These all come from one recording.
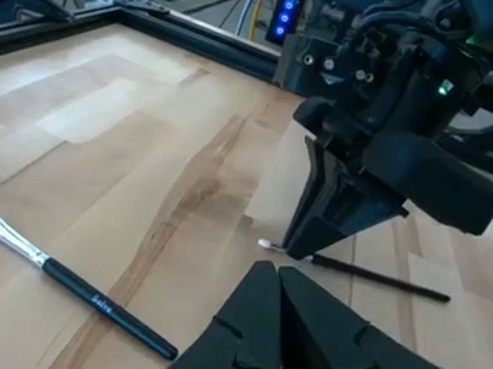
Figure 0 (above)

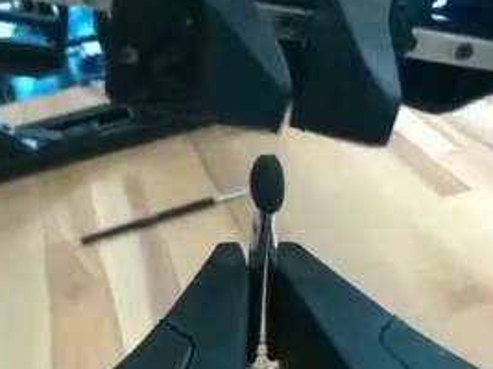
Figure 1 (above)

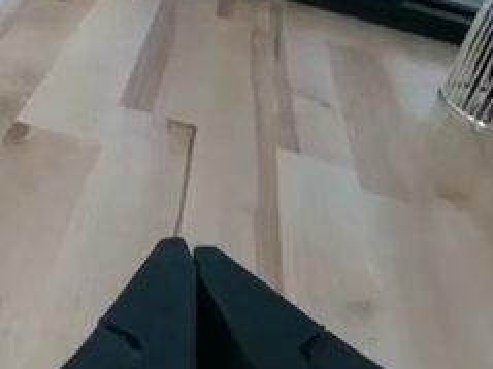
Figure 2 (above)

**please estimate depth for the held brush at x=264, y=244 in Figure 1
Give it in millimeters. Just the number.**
103

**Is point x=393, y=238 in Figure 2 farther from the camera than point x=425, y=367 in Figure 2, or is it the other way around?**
point x=393, y=238 in Figure 2

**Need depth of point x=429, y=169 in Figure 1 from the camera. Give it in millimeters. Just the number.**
470

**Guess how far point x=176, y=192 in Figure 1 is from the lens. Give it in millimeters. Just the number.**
487

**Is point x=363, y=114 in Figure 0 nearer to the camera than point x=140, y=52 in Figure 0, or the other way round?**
point x=363, y=114 in Figure 0

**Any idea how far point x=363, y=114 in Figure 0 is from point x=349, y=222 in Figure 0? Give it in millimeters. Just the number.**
68

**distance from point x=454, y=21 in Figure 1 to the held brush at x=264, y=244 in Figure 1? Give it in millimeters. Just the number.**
136

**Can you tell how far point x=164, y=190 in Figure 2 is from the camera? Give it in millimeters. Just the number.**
295

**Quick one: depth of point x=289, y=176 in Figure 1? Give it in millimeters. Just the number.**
485

